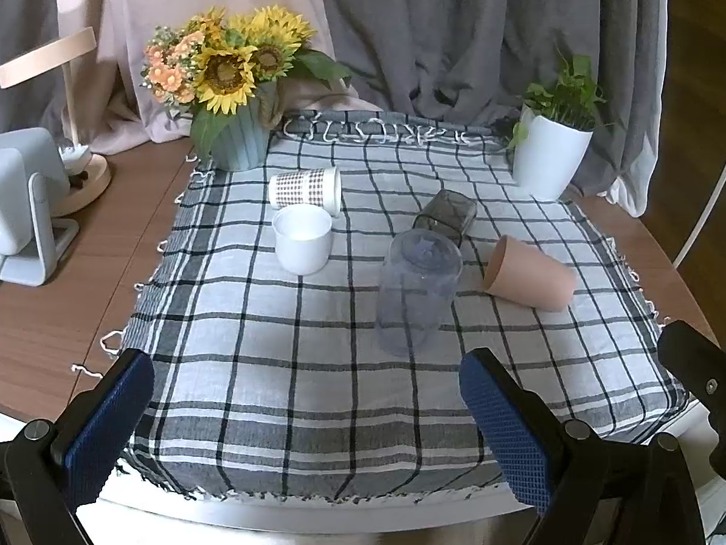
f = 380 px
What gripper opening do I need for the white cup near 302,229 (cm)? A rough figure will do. 6 cm
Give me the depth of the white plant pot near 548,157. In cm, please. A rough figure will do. 53 cm
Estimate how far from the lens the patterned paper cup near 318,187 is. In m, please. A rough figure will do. 0.49 m
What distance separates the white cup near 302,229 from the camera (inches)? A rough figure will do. 18 in
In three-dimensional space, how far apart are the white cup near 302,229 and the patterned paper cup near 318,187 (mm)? 77 mm
